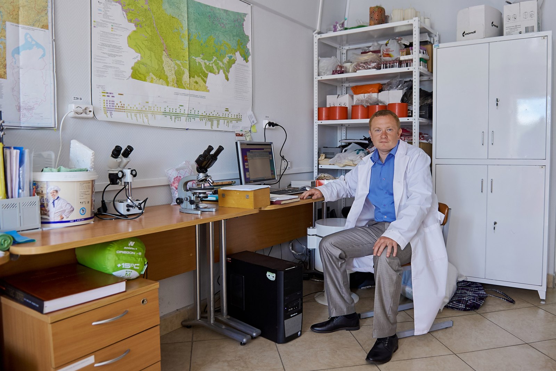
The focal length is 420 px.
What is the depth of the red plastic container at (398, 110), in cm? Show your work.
Endpoints: (387, 109), (407, 109)
Real size ≈ 16.4 cm
Apparent size = 407 - 387 = 20 px
Distance from the camera = focal length · real size / apparent size = 420 · 16.4 / 20 = 344.4 cm
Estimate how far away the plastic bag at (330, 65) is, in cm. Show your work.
Endpoints: (318, 64), (341, 64)
Real size ≈ 20.4 cm
Apparent size = 341 - 318 = 23 px
Distance from the camera = focal length · real size / apparent size = 420 · 20.4 / 23 = 372.5 cm
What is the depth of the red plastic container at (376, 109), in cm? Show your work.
Endpoints: (367, 111), (386, 109)
Real size ≈ 15.9 cm
Apparent size = √((386 - 367)² + (111 - 109)²) = 19 px
Distance from the camera = focal length · real size / apparent size = 420 · 15.9 / 19 = 351.5 cm
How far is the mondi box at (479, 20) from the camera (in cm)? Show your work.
Endpoints: (456, 23), (502, 23)
Real size ≈ 34.5 cm
Apparent size = 502 - 456 = 46 px
Distance from the camera = focal length · real size / apparent size = 420 · 34.5 / 46 = 315.0 cm
